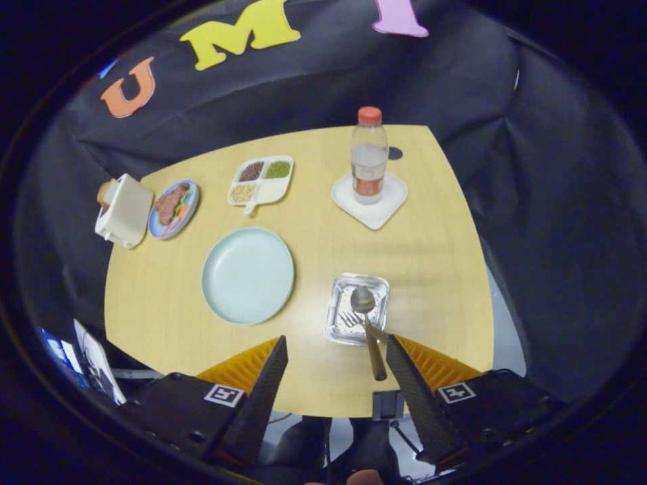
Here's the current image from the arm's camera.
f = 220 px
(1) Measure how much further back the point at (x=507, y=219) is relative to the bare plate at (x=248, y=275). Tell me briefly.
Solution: Roughly 8.3 inches farther from the camera.
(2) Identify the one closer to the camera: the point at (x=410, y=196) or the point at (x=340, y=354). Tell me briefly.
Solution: The point at (x=340, y=354) is closest.
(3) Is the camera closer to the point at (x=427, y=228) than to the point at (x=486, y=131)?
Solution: Yes
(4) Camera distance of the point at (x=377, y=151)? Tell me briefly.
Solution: I'd estimate 11.2 inches.
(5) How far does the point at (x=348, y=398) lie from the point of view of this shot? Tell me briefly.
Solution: Maybe 10.8 inches.
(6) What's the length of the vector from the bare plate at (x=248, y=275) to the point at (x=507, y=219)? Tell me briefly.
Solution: It's about 35.5 inches.
